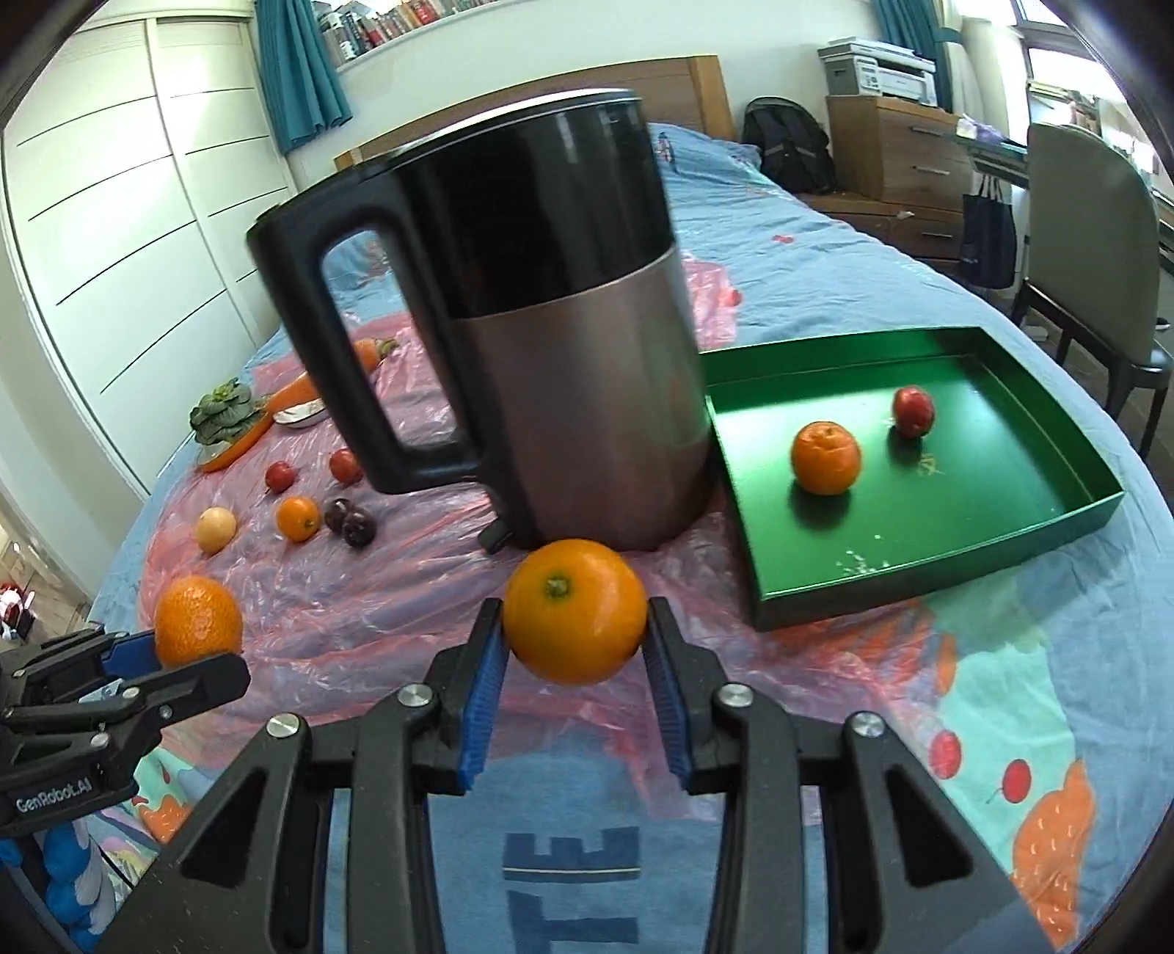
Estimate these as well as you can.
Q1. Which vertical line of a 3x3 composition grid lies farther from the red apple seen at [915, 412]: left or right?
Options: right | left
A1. left

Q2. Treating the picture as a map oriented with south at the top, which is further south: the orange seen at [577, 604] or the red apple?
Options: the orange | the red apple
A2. the red apple

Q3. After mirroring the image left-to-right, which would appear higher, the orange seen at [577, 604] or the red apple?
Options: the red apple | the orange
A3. the red apple

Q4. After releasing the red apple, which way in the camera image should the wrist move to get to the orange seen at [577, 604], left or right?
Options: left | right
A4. left

